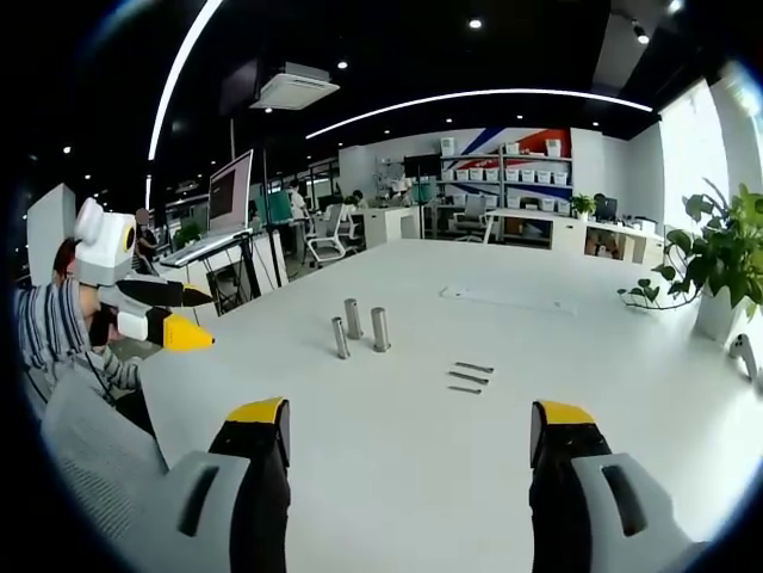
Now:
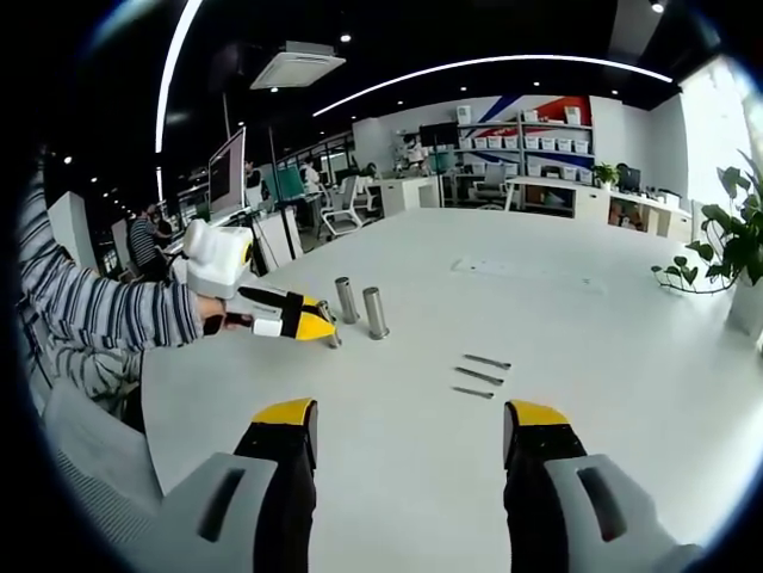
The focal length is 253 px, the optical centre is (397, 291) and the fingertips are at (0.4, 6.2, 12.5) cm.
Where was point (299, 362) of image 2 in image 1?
[311, 370]
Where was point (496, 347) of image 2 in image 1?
[484, 357]
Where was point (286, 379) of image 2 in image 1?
[301, 383]
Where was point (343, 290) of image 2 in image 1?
[351, 310]
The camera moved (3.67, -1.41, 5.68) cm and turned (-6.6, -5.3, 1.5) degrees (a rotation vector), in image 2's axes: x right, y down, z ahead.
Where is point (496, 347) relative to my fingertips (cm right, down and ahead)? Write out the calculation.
Match in image 1: (484, 357)
Lens distortion: small
Without the rotation = (484, 357) rotated by (6.6, 5.3, -1.5) degrees = (510, 326)
Shift in y = 326 - 347 = -21 px
Pixels from centre = 326 - 291 = 35 px
Depth = (focal length * move down - pixels from centre * move ahead) / shift = (253 * (-1.41) - 35 * 5.68) / (-21) = (-356.73 - 198.8) / (-21) = -555.53 / (-21) = 26.5 cm
Right of the camera: about 11.2 cm
Down from the camera: about 6.3 cm
From the fingertips = (right, down, depth) - fingertips = (11.2, 6.3, 26.5) - (0.4, 6.2, 12.5) = (10.8, 0.1, 14.0) cm
Would the fingertips close on that exact spot? no
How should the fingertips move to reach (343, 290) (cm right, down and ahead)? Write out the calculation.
Match in image 1: (351, 310)
Lens distortion: small
Without the rotation = (351, 310) rotated by (6.6, 5.3, -1.5) degrees = (375, 282)
Shift in x = 375 - 343 = 32 px
Pixels from centre = 375 - 397 = -22 px
Depth = (focal length * move right - pixels from centre * move ahead) / shift = (253 * 3.67 - (-22) * 5.68) / 32 = (928.51 - (-124.96)) / 32 = 1053.47 / 32 = 32.9 cm
Right of the camera = (x - centre x) * depth / focal length = (343 - 397) * 32.9 / 253 = -7.0 cm
Down from the camera = (y - centre y) * depth / focal length = (290 - 291) * 32.9 / 253 = -0.1 cm
From the fingertips = (right, down, depth) - fingertips = (-7.0, -0.1, 32.9) - (0.4, 6.2, 12.5) = (-7.4, -6.3, 20.4) cm
Would the fingertips close on that exact spot? no
